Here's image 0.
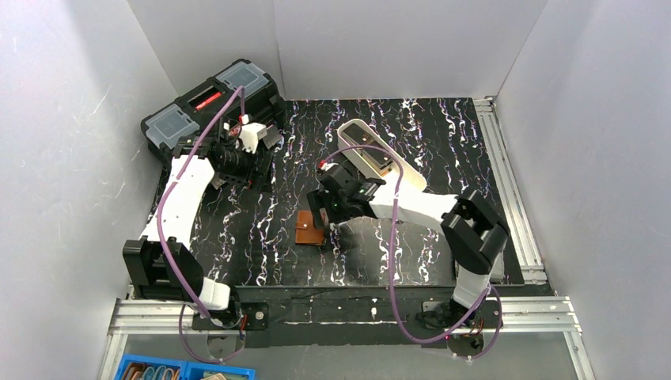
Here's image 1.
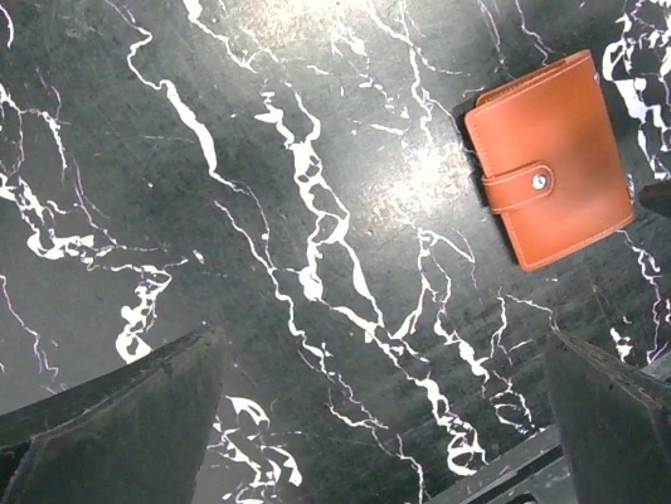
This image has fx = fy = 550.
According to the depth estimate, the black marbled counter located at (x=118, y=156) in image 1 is 27.2 cm from the camera.
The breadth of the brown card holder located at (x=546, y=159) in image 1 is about 8.3 cm.
